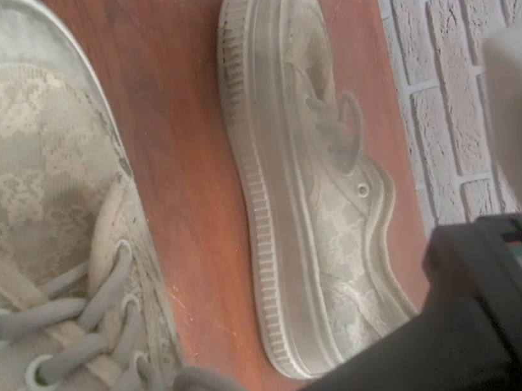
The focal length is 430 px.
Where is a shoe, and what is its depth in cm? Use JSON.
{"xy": [334, 303], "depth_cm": 24.0}
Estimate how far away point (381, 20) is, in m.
0.62
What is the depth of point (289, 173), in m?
0.24
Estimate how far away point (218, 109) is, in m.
0.26
